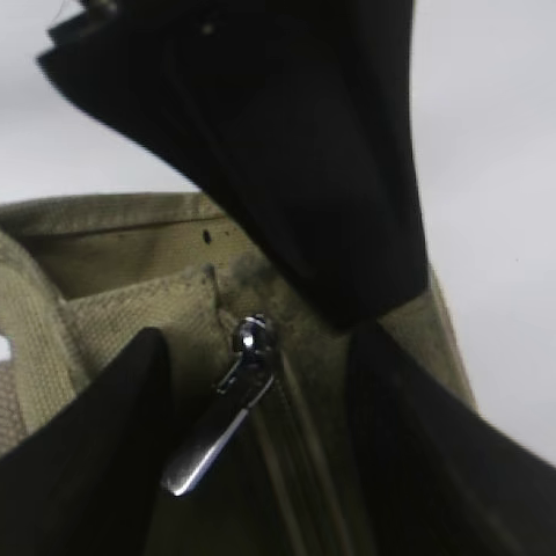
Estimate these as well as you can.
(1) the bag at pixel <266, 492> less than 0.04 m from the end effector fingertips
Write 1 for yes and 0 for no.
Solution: 1
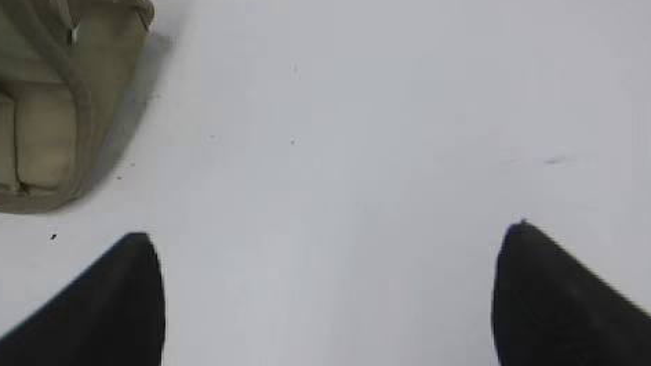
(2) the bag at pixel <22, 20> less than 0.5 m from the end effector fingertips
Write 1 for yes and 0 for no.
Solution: 1
